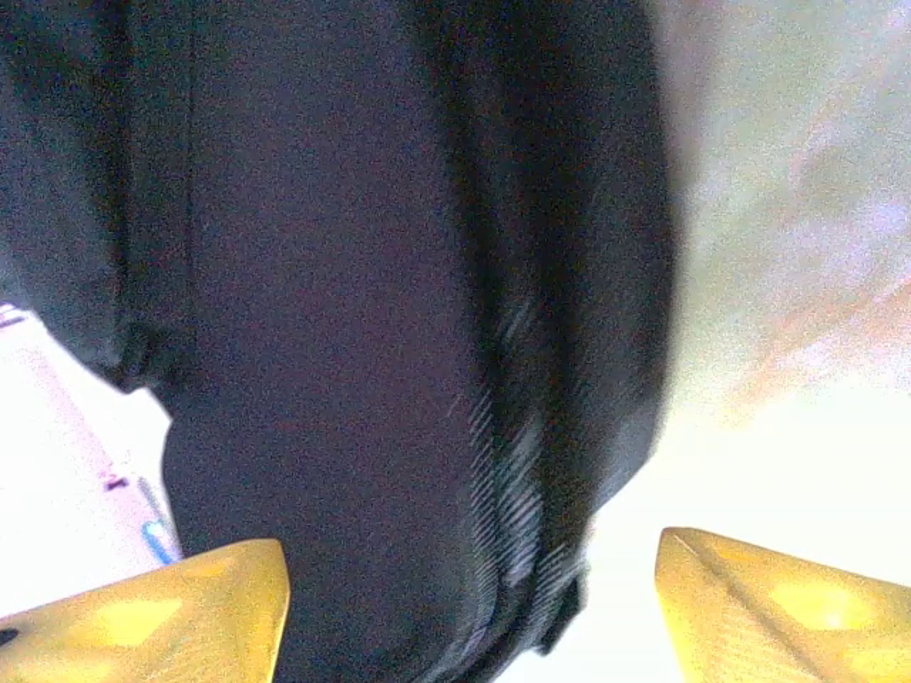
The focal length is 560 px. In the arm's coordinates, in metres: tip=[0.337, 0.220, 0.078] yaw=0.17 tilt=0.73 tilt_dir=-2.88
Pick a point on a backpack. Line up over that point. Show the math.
Backpack: pixel (365, 228)
Spot straight below the gripper: (632, 404)
Offset right in the picture ≈ -0.070 m
Offset up in the picture ≈ 0.034 m
Picture right, in the arm's axes = (cos(yaw), sin(yaw)) = (cos(0.17), sin(0.17)) = (0.986, 0.169)
Picture up, in the arm's axes = (-sin(yaw), cos(yaw)) = (-0.169, 0.986)
Move = offset right × picture right + offset up × picture up = -0.070 × (0.986, 0.169) + 0.034 × (-0.169, 0.986) = (-0.075, 0.022) m
New position = tip + move = (0.337, 0.220) + (-0.075, 0.022) = (0.262, 0.242) m
Length of the move = √((-0.075)² + 0.022²) = 0.078 m
Lined up already (within 0.02 m)? 0.078 ≥ 0.02, so no
